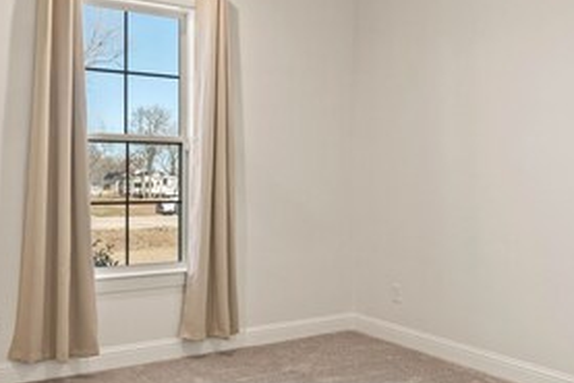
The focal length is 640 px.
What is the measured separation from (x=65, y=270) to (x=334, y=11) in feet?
8.76

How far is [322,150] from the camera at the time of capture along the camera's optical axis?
462cm

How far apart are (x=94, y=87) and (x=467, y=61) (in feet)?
7.38

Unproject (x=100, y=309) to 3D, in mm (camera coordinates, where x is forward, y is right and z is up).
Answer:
(3664, -1098, -688)

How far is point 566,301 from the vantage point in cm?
341

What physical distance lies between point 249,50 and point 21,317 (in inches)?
86.6

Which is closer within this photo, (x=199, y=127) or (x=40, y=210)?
(x=40, y=210)

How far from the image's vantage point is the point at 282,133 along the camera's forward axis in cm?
442

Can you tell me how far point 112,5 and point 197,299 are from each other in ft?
6.12

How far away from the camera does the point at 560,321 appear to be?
3435 mm

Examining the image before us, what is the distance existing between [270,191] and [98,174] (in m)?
1.18

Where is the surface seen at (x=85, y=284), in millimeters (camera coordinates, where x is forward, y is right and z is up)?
(3444, -1114, -511)

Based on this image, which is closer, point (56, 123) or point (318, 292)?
point (56, 123)

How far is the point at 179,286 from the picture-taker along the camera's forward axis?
3.98 m

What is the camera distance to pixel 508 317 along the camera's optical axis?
369cm

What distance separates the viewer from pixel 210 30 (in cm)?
392

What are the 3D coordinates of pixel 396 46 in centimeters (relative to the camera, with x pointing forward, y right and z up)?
(443, 73, 99)

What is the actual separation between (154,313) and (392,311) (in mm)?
1633

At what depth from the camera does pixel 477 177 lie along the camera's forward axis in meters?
3.88

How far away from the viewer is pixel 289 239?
176 inches
